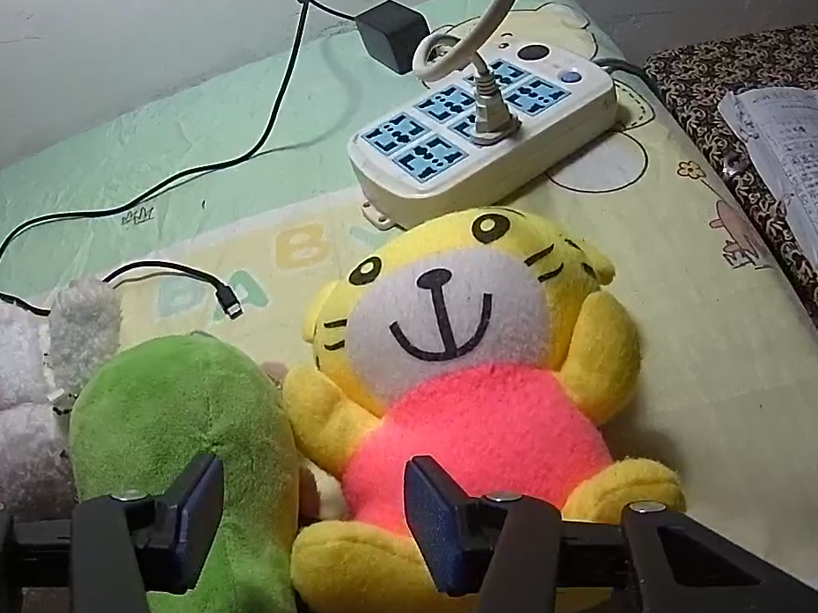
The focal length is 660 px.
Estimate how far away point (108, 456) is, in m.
0.196
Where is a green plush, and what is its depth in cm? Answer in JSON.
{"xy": [171, 400], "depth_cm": 20.0}
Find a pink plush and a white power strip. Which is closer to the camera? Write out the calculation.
Pink plush: at (498, 424), depth ~ 20.6 cm
White power strip: at (419, 165), depth ~ 36.6 cm
Compare the depths: 20.6 < 36.6
Closer to the camera: pink plush
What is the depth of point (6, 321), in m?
0.255
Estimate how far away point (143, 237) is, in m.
0.477
